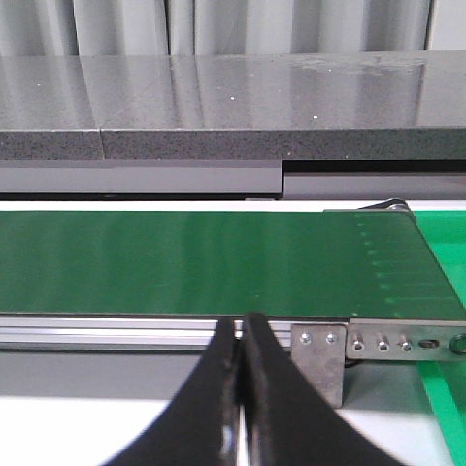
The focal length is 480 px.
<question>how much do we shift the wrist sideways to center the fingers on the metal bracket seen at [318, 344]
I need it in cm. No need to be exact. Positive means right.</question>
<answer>5</answer>
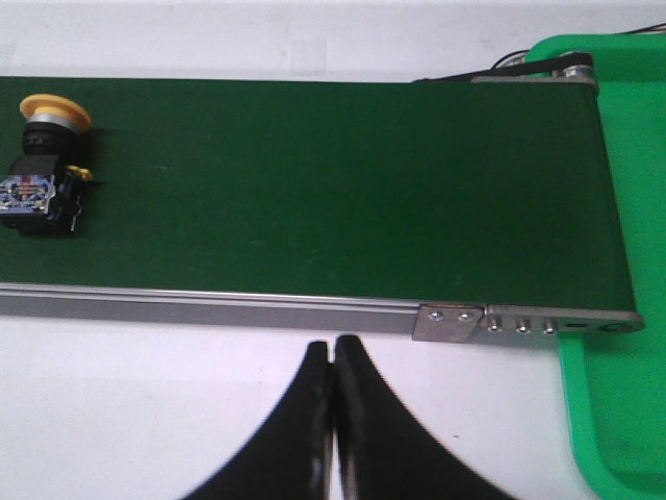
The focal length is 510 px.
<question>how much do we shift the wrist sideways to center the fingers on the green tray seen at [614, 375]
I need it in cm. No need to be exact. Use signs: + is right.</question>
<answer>17</answer>
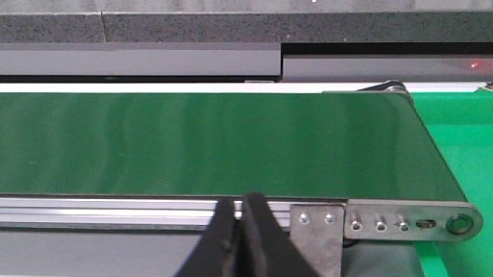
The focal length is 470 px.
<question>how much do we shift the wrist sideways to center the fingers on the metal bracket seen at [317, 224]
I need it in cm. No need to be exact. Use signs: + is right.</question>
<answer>5</answer>
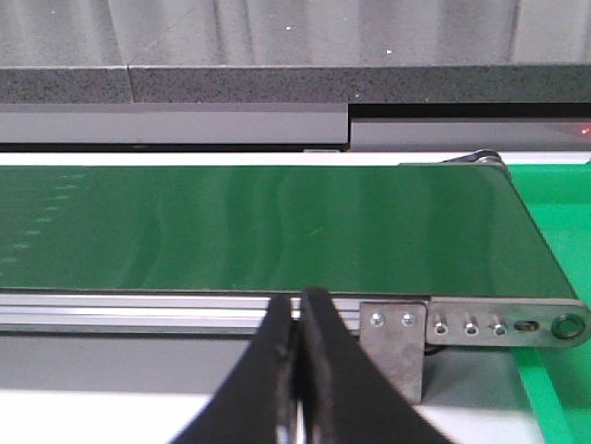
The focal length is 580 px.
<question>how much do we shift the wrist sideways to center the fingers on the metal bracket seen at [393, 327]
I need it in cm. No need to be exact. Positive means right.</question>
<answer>5</answer>
